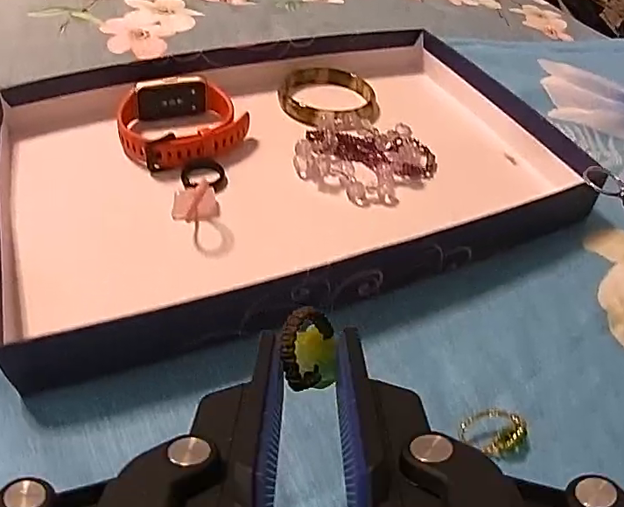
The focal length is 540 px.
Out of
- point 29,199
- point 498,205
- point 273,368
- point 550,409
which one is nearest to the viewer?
point 273,368

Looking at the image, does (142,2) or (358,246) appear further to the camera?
(142,2)

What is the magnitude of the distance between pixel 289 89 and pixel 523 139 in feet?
0.505

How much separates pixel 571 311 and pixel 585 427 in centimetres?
6.2

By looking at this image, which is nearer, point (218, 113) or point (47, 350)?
point (47, 350)

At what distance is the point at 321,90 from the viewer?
34.6 cm

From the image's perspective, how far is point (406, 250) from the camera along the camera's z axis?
0.697 ft

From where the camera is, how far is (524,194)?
0.290 metres

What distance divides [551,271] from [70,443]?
0.225m

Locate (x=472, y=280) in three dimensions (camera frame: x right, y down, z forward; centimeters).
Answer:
(7.4, 1.3, 24.1)

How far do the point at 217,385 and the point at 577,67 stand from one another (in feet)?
1.394

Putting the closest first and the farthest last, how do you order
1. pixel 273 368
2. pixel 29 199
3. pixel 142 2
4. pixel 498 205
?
1. pixel 273 368
2. pixel 29 199
3. pixel 498 205
4. pixel 142 2

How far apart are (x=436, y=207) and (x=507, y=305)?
2.66 inches

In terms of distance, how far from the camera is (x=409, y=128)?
1.055 ft

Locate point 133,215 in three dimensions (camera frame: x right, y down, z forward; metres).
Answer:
(-0.085, -0.017, 0.248)

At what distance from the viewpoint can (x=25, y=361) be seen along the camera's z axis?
164mm

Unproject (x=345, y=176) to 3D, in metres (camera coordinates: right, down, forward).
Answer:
(0.018, -0.041, 0.282)

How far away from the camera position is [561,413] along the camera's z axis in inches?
7.63

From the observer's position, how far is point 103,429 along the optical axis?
0.568 ft

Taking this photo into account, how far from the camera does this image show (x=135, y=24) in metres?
0.517

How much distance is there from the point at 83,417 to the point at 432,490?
0.477 ft

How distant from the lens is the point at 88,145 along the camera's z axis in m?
0.282

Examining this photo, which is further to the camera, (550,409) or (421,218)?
(421,218)
